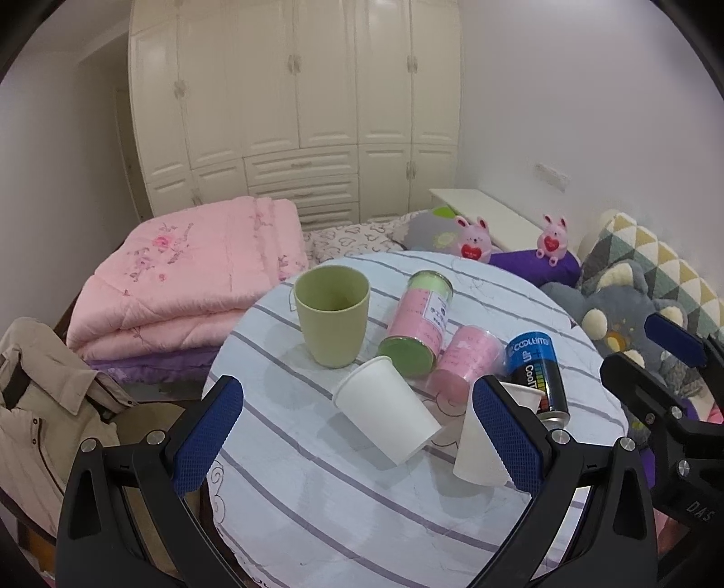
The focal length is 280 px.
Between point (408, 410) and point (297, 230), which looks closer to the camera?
point (408, 410)

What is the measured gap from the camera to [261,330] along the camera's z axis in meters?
0.372

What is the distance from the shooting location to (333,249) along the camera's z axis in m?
1.427

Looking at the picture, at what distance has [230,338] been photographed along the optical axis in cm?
36.5

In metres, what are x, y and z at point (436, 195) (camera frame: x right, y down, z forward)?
(0.496, -0.636, 1.607)

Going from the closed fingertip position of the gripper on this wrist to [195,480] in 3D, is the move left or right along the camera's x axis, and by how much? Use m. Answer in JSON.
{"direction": "left", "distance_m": 0.049}

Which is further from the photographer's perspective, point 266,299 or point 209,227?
point 209,227

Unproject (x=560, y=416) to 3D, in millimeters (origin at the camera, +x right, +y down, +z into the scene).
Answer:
(194, 113, 195)

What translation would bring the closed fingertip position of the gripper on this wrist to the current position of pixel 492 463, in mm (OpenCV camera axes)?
(108, 97, 44)

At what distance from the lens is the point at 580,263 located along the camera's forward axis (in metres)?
0.778

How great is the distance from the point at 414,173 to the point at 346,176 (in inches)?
20.41

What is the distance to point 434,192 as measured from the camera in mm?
1636

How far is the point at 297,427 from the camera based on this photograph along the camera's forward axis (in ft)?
0.853

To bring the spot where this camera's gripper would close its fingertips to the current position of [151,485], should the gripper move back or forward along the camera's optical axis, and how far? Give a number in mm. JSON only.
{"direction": "back", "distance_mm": 88}

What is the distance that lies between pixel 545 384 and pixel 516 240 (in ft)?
3.604

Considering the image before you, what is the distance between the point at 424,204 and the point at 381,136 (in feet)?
2.153

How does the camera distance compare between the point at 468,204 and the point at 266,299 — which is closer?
the point at 266,299

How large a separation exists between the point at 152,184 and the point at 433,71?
218.8cm

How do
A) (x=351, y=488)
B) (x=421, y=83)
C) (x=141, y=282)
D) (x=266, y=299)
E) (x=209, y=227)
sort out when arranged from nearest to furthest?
1. (x=351, y=488)
2. (x=266, y=299)
3. (x=141, y=282)
4. (x=209, y=227)
5. (x=421, y=83)

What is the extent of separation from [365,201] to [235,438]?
1.969 meters

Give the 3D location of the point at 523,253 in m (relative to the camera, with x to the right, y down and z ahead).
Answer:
(0.551, -0.147, 0.798)

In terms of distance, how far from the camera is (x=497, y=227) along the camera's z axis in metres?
1.212

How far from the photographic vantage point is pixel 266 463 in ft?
0.734

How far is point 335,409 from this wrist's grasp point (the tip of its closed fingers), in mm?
171

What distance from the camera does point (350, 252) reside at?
55.21 inches

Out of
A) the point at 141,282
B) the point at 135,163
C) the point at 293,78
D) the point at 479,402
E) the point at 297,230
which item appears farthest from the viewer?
the point at 135,163

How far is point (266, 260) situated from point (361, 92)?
140.2 centimetres
